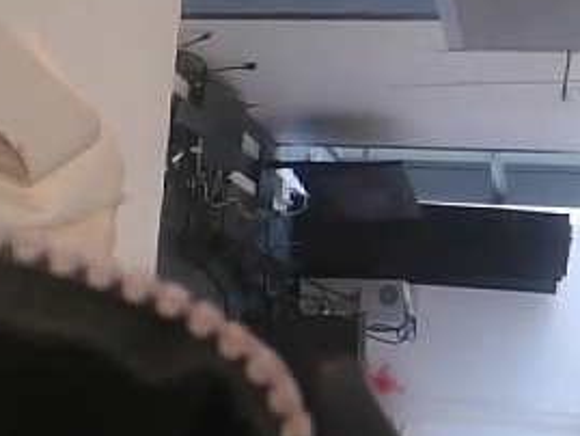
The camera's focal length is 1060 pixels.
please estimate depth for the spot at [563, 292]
From the viewpoint of this photo, the spot at [563, 292] is 453.5 cm away.
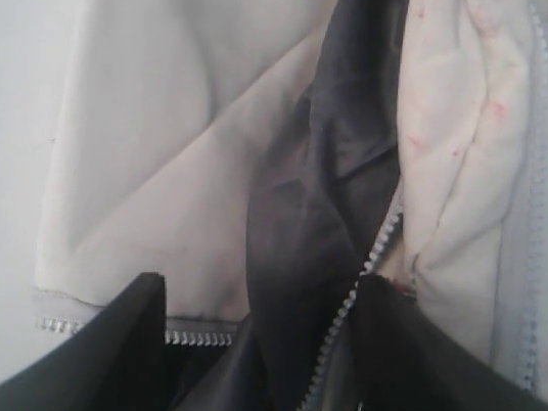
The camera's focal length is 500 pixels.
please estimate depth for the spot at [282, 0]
From the viewpoint of this photo, the spot at [282, 0] is 19.4 cm away.
